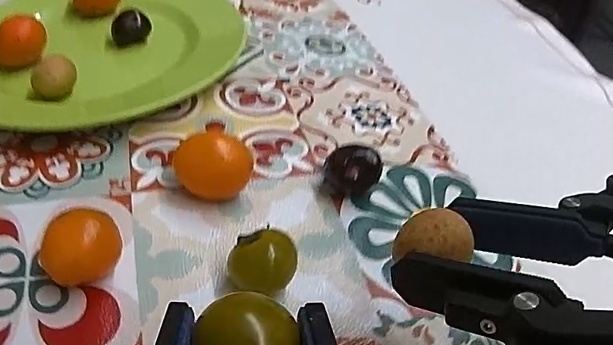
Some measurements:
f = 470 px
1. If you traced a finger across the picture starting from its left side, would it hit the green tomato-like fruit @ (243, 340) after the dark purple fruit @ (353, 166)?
no
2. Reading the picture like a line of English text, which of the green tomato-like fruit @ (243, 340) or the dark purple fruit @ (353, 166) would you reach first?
the green tomato-like fruit
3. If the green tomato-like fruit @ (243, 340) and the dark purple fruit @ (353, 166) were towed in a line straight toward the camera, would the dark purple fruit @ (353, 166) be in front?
no
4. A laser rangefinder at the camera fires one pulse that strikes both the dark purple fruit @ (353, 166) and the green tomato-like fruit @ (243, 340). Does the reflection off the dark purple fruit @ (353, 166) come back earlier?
no
